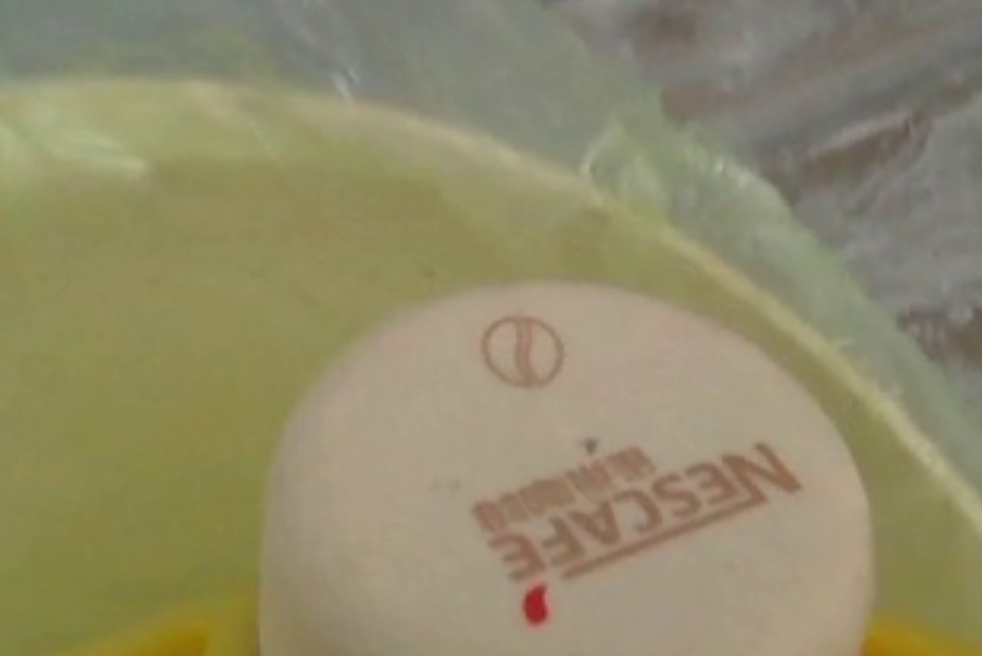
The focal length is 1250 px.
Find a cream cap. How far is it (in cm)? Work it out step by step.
Pixel: (565, 575)
Edges: (265, 565), (857, 655)
Size in pixels = sqrt((857 - 265)**2 + (655 - 565)**2) = 599 px
True size ~ 3.0 cm
Depth = focal length * true size / size in pixels = 1250 * 3.0 / 599 = 6.3 cm
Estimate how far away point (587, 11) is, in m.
0.535
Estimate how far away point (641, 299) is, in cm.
7.8
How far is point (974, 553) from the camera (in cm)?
15.0
